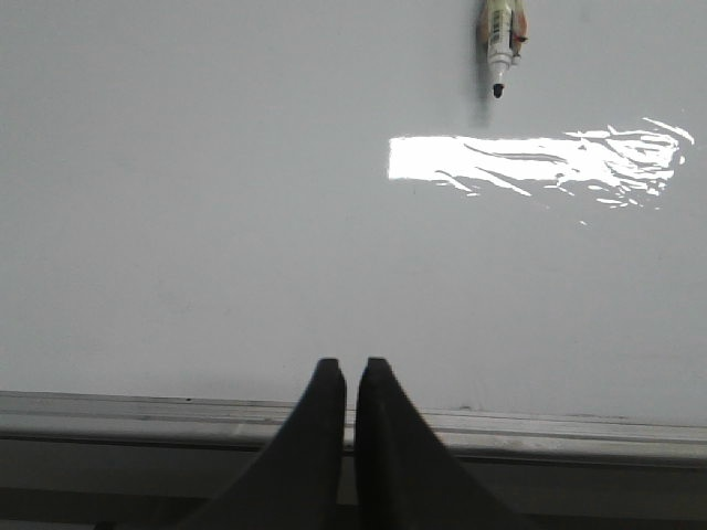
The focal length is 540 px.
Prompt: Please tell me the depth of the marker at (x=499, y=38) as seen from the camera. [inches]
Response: The marker at (x=499, y=38) sits about 12.9 in away.

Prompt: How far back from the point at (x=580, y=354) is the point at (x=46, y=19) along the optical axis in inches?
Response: My estimate is 2.5 in.

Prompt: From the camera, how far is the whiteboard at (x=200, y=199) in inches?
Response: Looks like 12.4 in.

